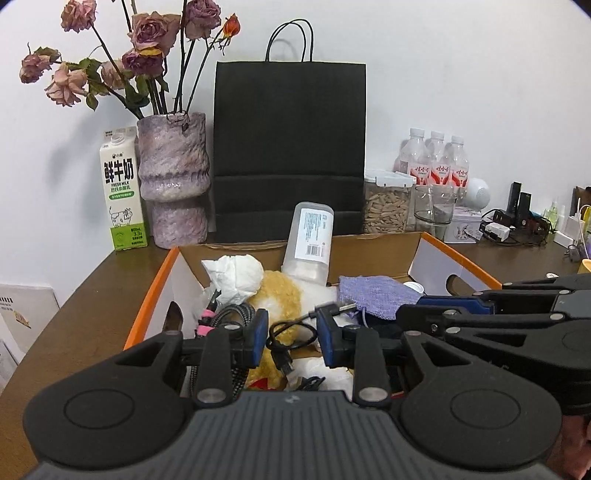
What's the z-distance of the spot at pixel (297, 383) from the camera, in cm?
18.6 cm
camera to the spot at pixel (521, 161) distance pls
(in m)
0.598 m
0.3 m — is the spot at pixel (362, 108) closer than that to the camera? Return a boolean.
False
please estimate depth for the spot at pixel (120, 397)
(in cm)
5.0 cm
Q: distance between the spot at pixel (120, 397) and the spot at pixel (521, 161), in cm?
96.9 cm
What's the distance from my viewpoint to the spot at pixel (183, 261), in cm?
30.7 cm
